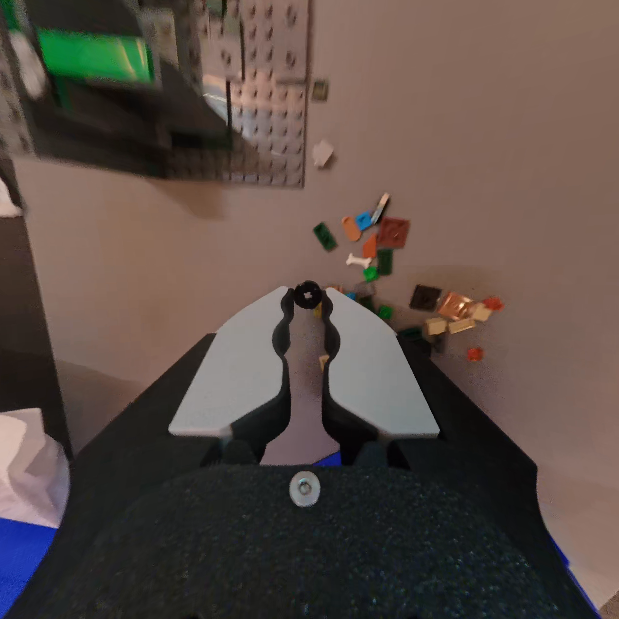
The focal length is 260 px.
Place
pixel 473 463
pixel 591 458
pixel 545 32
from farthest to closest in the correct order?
pixel 591 458, pixel 545 32, pixel 473 463

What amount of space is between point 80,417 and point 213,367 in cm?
24.0

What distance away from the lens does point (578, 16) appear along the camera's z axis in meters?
0.122

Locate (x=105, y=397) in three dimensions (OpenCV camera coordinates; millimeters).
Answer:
(-172, 74, 219)

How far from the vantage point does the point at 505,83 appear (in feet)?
0.433

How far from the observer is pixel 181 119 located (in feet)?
0.397

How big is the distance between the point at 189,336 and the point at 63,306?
0.307ft

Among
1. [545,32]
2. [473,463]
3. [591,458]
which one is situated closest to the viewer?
[473,463]

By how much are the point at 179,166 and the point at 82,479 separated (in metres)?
0.155

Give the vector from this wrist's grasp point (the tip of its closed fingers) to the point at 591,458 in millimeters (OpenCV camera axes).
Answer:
(230, 131, 68)

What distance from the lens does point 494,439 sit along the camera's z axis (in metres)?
0.062

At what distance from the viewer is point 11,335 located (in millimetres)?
202

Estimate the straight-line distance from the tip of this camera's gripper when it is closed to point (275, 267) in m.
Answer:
0.041

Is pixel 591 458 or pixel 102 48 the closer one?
pixel 102 48

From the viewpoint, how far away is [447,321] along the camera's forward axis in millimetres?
179

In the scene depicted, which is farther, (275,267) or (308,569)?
(275,267)

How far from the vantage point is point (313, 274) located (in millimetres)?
173

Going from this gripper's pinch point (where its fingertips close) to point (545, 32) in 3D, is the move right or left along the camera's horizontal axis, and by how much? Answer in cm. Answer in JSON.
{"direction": "right", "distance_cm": 11.4}

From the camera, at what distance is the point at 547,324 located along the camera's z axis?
0.574ft

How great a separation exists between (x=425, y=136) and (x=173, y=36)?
136 mm

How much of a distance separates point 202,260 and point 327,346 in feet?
0.373

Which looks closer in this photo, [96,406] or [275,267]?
[275,267]

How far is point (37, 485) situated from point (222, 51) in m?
0.298

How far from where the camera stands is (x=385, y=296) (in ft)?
0.576

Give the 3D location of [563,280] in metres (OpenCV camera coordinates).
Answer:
(0.161, -0.019, 0.164)

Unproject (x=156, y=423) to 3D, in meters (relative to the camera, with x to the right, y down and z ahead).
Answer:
(-0.038, 0.028, 0.064)

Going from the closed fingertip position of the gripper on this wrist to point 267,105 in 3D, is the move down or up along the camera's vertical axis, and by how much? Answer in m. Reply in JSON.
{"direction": "up", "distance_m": 0.098}
